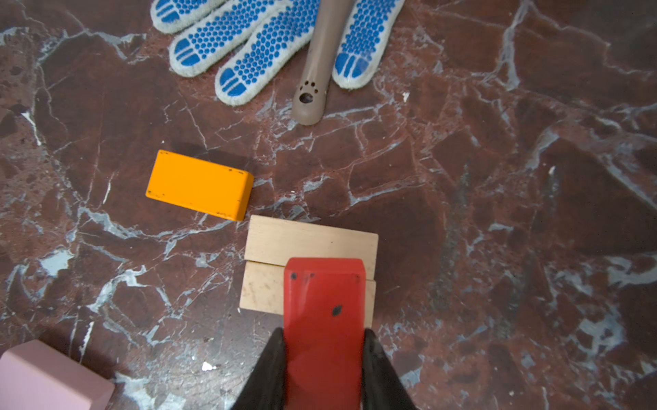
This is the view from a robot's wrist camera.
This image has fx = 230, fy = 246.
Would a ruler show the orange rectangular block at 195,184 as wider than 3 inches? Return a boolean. False
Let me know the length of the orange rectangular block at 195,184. 2.4 inches.
